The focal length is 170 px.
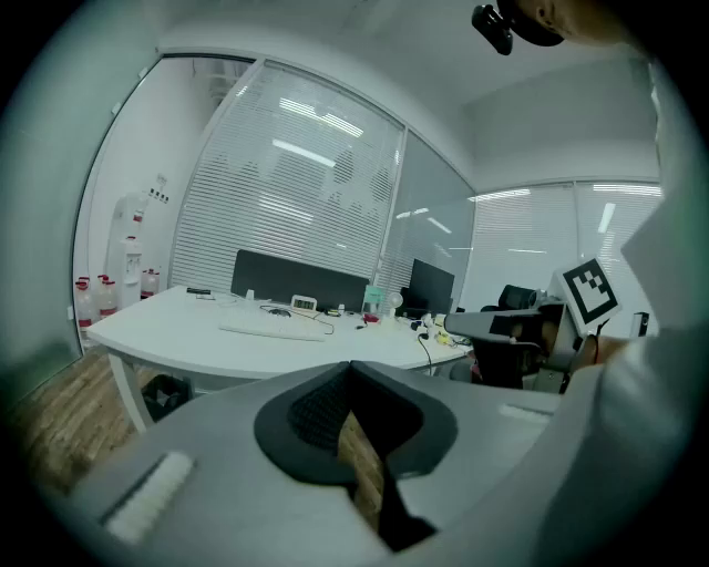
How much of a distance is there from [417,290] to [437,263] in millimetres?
524

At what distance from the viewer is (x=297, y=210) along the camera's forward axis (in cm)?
90.4

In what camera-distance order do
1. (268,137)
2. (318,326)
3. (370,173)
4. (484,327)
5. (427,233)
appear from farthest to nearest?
1. (427,233)
2. (370,173)
3. (268,137)
4. (318,326)
5. (484,327)

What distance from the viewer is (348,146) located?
0.981 metres

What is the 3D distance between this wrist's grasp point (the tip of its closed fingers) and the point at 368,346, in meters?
0.573

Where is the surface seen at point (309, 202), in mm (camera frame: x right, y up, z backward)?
(-257, 480, -929)

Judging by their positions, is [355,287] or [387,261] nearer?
[355,287]

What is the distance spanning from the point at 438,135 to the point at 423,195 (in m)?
0.893

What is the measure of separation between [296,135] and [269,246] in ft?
2.384

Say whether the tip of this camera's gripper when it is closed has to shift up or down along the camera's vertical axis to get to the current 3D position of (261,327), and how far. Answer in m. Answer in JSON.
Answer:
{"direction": "down", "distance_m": 0.099}

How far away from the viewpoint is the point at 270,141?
0.755 metres

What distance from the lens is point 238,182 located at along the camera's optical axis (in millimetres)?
726

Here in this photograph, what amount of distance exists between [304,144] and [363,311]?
1.163m

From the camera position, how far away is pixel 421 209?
1.328 m

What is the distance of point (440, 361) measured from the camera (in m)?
0.653

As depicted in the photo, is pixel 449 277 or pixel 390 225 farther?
pixel 449 277

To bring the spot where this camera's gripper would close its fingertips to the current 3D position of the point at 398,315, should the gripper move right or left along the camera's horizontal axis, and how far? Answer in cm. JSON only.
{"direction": "right", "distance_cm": 35.2}

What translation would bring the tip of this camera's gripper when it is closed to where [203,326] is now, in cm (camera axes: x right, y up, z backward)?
(-48.1, -8.6, -30.8)

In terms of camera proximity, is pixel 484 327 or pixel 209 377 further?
pixel 209 377

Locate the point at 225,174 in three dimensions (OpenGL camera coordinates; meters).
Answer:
(-0.687, 0.585, -0.681)

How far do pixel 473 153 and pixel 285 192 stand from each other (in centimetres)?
265.9

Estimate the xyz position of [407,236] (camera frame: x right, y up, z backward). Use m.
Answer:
(0.439, 0.369, -1.285)

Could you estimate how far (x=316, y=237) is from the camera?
978 millimetres

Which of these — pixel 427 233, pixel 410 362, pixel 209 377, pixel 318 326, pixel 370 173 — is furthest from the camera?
pixel 427 233

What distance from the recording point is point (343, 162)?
3.235 feet

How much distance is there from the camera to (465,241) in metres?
1.723

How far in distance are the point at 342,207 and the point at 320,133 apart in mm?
542
